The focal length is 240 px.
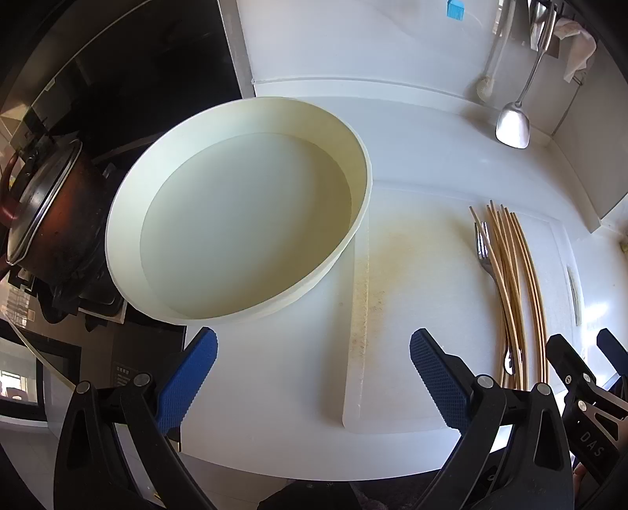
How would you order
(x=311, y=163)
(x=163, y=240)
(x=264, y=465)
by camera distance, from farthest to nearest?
(x=311, y=163), (x=163, y=240), (x=264, y=465)

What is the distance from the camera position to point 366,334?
0.20 m

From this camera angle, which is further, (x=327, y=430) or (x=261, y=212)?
(x=261, y=212)

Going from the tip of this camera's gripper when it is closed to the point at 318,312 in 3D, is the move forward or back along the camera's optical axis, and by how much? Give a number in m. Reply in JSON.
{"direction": "forward", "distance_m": 0.085}

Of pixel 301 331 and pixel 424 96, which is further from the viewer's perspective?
pixel 424 96

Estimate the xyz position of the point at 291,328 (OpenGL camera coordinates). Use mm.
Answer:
(-20, -60, -211)

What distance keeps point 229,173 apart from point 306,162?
94 millimetres

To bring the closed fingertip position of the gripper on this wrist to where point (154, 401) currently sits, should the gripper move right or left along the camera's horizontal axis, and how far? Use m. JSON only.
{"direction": "left", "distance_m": 0.052}

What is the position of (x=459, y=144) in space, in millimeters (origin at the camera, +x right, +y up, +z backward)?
(242, 197, -314)

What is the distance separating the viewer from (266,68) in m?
0.32

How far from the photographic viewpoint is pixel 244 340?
20.8cm

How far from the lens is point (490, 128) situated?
1.137ft

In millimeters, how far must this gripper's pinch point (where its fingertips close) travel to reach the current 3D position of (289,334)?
87

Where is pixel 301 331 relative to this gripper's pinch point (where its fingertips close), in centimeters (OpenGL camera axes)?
(-1.2, -2.7, -7.9)

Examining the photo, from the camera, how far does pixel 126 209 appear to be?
21.1cm

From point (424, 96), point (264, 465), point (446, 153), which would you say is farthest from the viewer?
point (424, 96)

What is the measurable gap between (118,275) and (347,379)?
227 millimetres

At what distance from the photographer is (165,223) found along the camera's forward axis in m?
0.24

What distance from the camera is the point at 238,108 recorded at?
0.830 ft

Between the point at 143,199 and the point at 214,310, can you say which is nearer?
the point at 214,310

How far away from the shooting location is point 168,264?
216 mm

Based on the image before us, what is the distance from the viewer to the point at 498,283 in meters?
0.20

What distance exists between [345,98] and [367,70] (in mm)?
74

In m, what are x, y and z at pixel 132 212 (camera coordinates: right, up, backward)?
(-0.216, 0.060, -0.221)

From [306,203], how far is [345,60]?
12.07 inches

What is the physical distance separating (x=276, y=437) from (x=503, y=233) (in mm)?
336

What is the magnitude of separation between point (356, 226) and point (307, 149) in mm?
158
